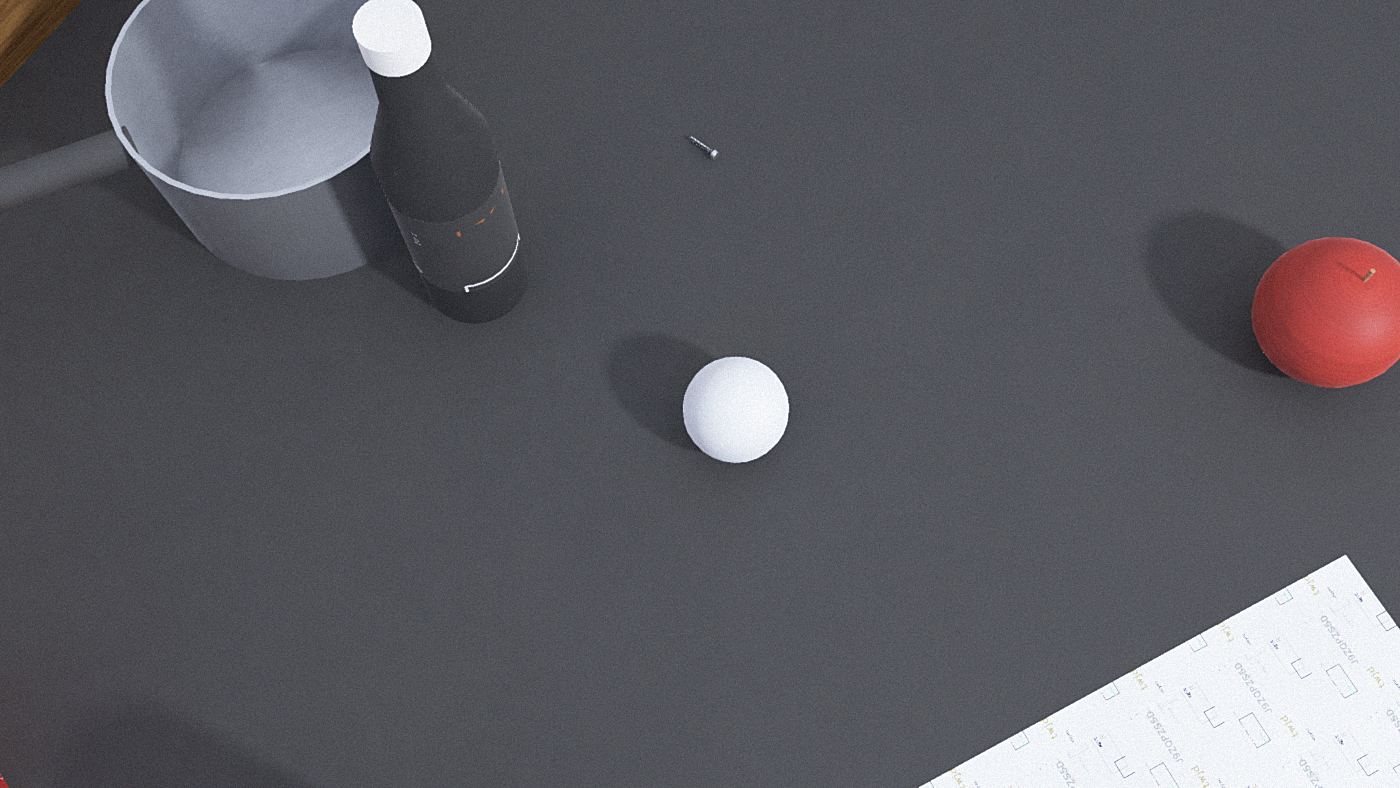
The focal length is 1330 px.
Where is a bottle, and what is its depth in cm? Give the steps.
Location: (439, 171)
Edges: (377, 175), (493, 143)
Size in the image = √((493 - 377)² + (175 - 143)²) = 120 px
Physical size ≈ 5.8 cm
Depth = focal length · physical size / size in the image = 1330 · 5.8 / 120 = 64.3 cm
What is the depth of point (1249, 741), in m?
0.672
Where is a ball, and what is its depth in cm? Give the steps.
Location: (735, 409)
Edges: (683, 410), (788, 410)
Size in the image = 788 - 683 = 105 px
Physical size ≈ 5.5 cm
Depth = focal length · physical size / size in the image = 1330 · 5.5 / 105 = 69.7 cm
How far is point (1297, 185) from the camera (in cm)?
79.7
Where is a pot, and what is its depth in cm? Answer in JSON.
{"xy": [240, 133], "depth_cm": 81.5}
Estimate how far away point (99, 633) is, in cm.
70.0
